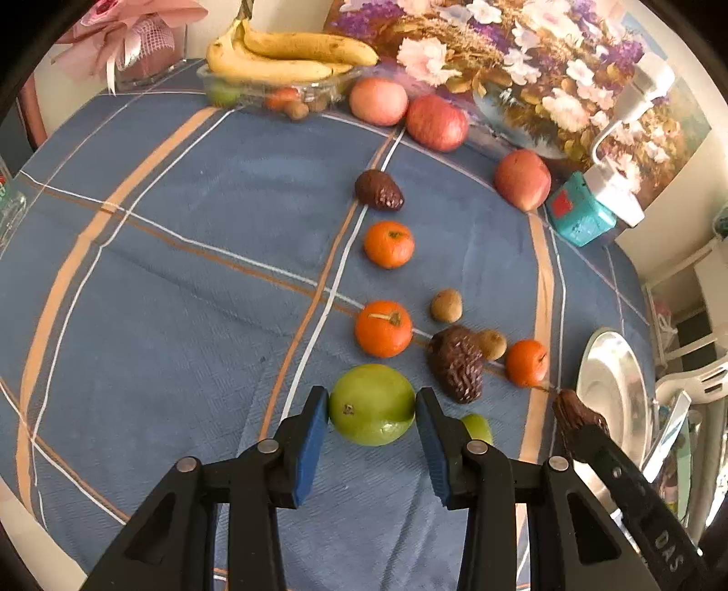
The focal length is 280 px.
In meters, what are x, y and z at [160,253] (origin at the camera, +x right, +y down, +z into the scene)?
(-0.154, -0.049, 0.161)

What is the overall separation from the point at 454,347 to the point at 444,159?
0.790ft

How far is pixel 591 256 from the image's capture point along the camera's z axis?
0.333m

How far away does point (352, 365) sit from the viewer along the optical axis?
0.177 meters

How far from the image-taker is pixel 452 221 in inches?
9.66

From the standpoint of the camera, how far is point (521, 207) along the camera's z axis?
11.30 inches

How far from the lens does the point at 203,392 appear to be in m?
0.144

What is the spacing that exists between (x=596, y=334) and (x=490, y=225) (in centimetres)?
16.5

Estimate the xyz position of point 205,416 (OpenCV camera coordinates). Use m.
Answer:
(-0.097, 0.058, 0.139)

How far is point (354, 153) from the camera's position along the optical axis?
0.803 ft

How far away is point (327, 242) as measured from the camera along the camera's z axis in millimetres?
202

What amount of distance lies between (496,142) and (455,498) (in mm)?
417

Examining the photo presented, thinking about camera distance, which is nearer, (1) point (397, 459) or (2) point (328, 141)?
(1) point (397, 459)

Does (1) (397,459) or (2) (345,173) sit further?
(2) (345,173)

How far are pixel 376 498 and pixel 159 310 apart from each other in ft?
0.617

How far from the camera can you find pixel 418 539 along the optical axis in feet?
0.473

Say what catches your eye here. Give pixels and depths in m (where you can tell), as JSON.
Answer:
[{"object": "flower painting", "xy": [523, 59]}, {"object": "green apple", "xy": [371, 402], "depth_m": 0.114}, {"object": "pink bouquet", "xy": [127, 36]}, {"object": "teal box", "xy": [580, 213], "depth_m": 0.272}]

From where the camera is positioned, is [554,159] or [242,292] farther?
[554,159]
